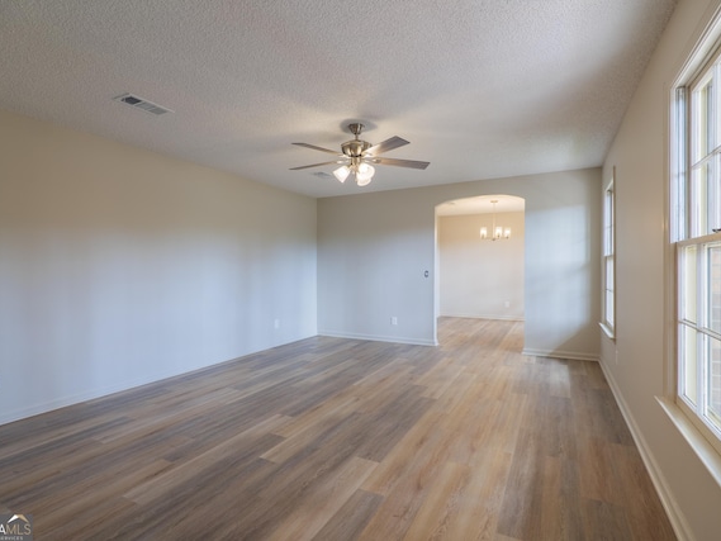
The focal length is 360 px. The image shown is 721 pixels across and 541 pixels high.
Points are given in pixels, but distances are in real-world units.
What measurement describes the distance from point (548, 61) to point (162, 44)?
7.64 feet

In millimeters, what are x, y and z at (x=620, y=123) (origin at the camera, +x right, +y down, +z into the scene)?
(2292, -1297, 3241)

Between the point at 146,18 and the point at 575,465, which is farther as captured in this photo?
the point at 575,465

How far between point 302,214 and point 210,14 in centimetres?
457

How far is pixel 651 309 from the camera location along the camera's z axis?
2.18m

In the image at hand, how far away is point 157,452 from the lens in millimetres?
2497

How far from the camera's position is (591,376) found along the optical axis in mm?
4129

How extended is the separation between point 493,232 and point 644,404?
6779 millimetres

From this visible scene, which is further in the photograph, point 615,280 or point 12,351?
point 615,280

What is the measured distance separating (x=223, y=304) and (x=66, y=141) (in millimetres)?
2427

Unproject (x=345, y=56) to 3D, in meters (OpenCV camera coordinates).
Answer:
(-0.09, -1.31, 2.23)

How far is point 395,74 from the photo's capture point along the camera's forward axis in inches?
95.6

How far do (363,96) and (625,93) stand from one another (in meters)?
1.92

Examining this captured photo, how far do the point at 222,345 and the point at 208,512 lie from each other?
10.3 ft

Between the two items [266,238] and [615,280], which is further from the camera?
[266,238]

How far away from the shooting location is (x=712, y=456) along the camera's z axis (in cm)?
143

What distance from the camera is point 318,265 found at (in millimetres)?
6790

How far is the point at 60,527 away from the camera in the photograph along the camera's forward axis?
5.80 ft

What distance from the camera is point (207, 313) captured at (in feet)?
15.2

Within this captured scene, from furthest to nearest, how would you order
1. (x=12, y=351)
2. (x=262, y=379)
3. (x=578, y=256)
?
(x=578, y=256) → (x=262, y=379) → (x=12, y=351)

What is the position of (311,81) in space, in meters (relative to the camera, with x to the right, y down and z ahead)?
(-0.34, -1.30, 2.52)

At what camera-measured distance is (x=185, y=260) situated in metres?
4.36

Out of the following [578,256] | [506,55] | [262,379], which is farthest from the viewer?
[578,256]
